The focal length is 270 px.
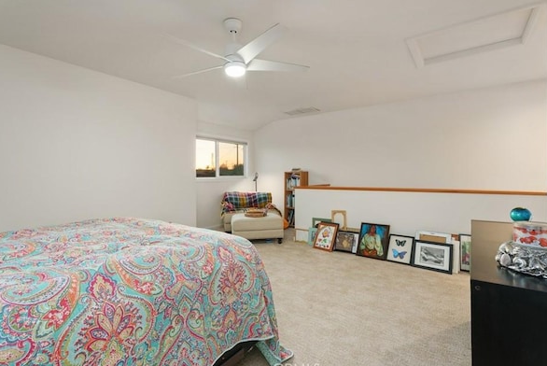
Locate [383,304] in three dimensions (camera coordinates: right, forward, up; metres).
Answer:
(0.91, 2.28, -1.01)

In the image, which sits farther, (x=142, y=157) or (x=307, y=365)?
(x=142, y=157)

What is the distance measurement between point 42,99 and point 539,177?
5940mm

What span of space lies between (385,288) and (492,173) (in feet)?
8.89

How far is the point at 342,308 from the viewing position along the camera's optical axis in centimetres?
220

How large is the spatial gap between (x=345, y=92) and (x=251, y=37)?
2.13m

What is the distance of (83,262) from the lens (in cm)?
112

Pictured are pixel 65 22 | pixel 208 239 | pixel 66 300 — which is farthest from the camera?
pixel 65 22

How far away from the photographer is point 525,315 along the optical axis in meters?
0.94

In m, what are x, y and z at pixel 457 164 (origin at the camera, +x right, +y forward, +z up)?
(2.79, 4.15, 0.28)

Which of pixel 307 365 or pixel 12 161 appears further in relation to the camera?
pixel 12 161

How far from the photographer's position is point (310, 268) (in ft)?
10.2

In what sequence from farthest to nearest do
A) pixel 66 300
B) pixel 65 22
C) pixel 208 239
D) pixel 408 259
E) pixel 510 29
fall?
pixel 408 259
pixel 510 29
pixel 65 22
pixel 208 239
pixel 66 300

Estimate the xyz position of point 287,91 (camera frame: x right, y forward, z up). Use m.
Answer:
(0.21, 3.90, 1.35)

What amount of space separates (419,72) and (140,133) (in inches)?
140

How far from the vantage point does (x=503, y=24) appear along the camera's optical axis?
2.34 metres

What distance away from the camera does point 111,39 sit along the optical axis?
2.34 m

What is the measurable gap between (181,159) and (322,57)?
2350 mm

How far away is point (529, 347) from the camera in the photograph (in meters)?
0.93

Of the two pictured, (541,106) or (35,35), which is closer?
(35,35)

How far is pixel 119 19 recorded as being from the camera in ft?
6.71

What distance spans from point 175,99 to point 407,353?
12.4 feet

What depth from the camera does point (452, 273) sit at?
9.81ft
